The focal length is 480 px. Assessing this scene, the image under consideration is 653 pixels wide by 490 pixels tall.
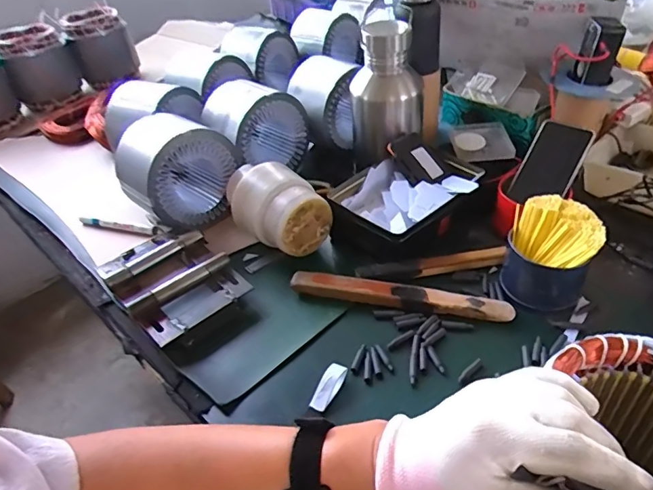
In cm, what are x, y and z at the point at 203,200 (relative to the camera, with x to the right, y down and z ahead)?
(-19.3, -6.9, 78.0)

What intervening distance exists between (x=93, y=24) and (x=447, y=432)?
1257 millimetres

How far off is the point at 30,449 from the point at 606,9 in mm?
904

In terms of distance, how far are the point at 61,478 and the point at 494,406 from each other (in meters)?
0.280

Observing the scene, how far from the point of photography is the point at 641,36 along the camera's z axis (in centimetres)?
122.5

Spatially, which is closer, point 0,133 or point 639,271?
point 639,271

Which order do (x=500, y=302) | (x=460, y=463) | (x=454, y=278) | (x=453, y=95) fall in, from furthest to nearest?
1. (x=453, y=95)
2. (x=454, y=278)
3. (x=500, y=302)
4. (x=460, y=463)

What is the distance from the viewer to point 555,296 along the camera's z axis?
0.565 meters

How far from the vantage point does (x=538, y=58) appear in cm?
83.1

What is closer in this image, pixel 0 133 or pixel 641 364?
pixel 641 364

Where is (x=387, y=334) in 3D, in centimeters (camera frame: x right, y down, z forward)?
(7.5, 10.9, 57.3)

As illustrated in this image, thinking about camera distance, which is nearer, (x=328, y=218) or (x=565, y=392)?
(x=565, y=392)

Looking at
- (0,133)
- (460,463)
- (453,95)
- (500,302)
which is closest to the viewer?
(460,463)

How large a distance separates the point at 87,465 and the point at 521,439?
283mm

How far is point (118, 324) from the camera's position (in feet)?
2.149

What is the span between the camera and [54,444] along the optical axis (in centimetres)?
33.2

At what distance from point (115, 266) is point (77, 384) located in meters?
1.085

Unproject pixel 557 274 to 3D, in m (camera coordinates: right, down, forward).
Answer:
(0.275, 0.035, 0.554)

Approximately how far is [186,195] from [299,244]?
0.687ft

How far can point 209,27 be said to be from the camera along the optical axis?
161.5cm

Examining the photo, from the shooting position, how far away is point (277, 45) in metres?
1.076

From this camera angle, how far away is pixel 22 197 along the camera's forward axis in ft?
2.963

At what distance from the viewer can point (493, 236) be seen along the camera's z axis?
28.40 inches
